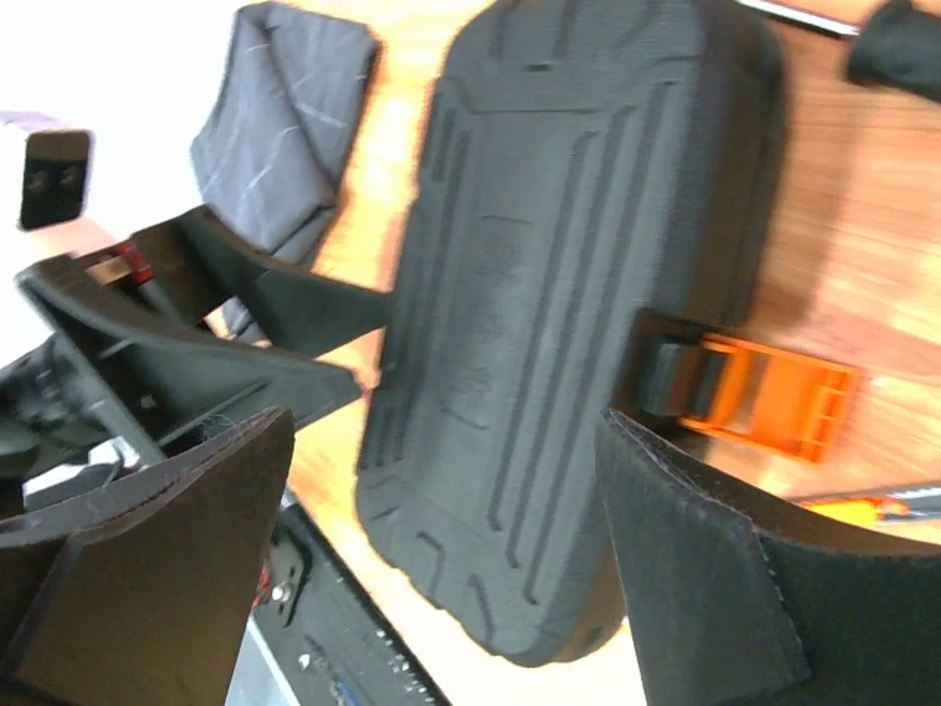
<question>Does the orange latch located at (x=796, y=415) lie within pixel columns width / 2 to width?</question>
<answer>yes</answer>
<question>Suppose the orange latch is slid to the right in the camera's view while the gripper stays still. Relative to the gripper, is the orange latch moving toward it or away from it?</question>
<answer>away from it</answer>
